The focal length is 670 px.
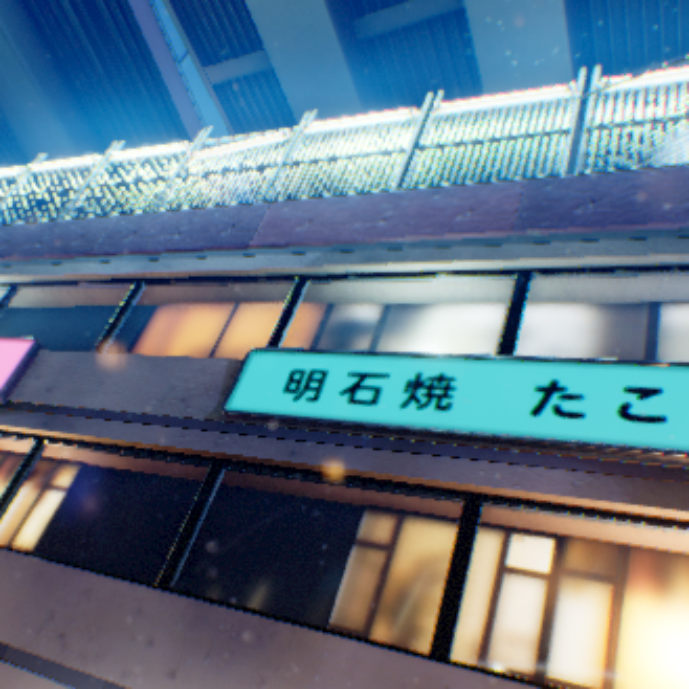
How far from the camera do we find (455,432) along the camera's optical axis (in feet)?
21.4

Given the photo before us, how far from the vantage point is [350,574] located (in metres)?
6.48

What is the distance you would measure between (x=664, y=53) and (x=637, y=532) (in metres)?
17.1

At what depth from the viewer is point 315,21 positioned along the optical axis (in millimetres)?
19071

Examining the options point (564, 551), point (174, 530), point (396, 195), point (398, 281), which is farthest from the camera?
point (396, 195)

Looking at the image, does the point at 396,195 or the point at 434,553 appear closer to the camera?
the point at 434,553

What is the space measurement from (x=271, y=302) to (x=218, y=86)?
52.8 feet

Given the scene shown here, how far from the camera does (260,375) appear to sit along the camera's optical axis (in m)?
7.72

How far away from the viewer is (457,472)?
6.33m

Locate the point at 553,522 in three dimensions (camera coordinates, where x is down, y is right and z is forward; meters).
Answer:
(1.65, 1.85, 6.29)

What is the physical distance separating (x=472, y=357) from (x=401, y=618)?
2703 millimetres

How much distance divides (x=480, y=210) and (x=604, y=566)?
4.56 metres

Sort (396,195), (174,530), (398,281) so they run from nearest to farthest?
(174,530), (398,281), (396,195)

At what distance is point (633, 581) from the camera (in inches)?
233

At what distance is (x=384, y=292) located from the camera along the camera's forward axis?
9.00 m

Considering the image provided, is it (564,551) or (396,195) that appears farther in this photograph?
(396,195)

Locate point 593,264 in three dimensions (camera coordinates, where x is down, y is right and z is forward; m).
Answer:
(-0.79, 2.60, 7.90)

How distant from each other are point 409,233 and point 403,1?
44.1ft

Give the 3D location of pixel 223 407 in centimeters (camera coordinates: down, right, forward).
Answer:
(74, -141, 750)

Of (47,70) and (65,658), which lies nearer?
(65,658)

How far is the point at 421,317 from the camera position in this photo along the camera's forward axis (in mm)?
8752

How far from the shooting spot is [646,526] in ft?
19.0

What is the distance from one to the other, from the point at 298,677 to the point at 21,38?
83.7ft
